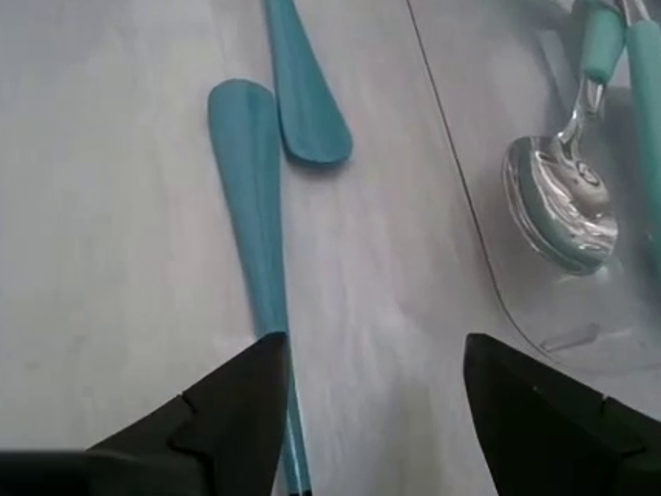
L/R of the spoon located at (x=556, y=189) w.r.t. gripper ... Right
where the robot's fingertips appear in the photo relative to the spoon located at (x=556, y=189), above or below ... Below
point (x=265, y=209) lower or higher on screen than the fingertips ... Higher
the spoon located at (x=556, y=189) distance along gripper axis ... 1.9 in
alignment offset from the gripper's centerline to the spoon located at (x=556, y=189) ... Right by 2.2 in, up by 1.1 in
